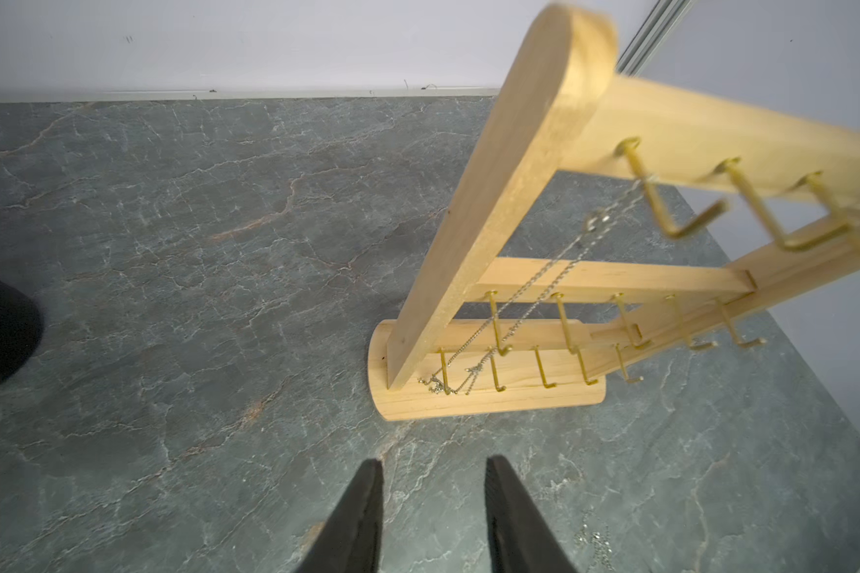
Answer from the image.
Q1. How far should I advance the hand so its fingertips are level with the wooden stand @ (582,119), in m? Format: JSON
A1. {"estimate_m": 0.025}

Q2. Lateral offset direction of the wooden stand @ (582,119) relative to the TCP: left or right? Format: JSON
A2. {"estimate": "right"}

